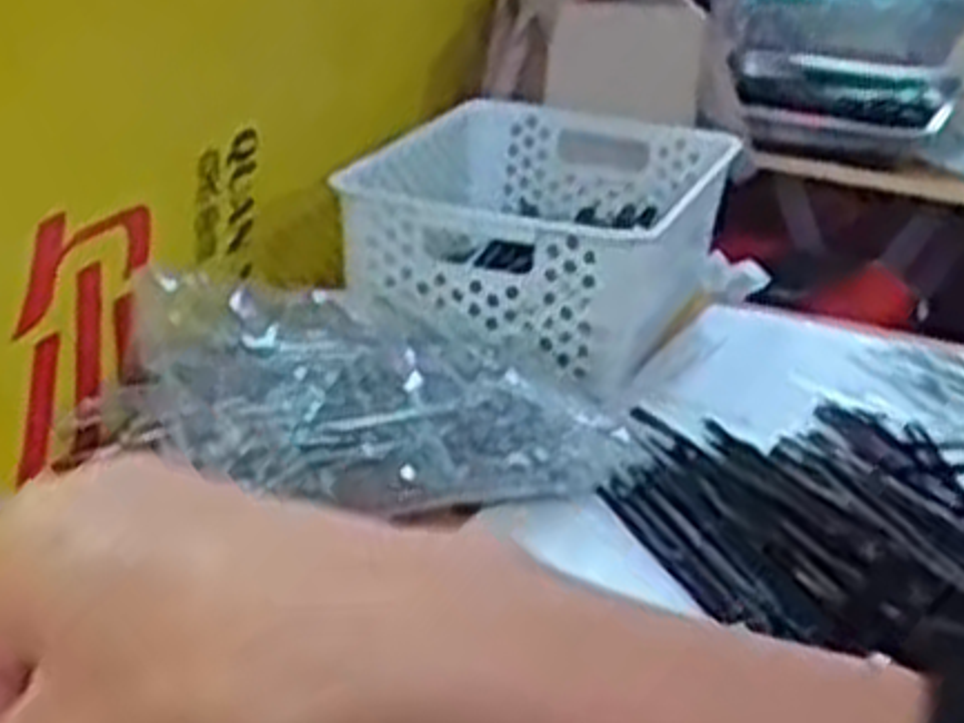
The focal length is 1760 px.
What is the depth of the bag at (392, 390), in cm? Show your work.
Endpoints: (130, 351), (636, 458)
Real size ≈ 26.5 cm
Size in the image = √((636 − 130)² + (458 − 351)²) = 517 px
Depth = focal length × real size ÷ size in the image = 1760 × 26.5 ÷ 517 = 90.2 cm
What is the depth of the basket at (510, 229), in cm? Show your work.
Endpoints: (327, 183), (727, 183)
Real size ≈ 26.5 cm
Size in the image = 727 − 327 = 400 px
Depth = focal length × real size ÷ size in the image = 1760 × 26.5 ÷ 400 = 116.6 cm
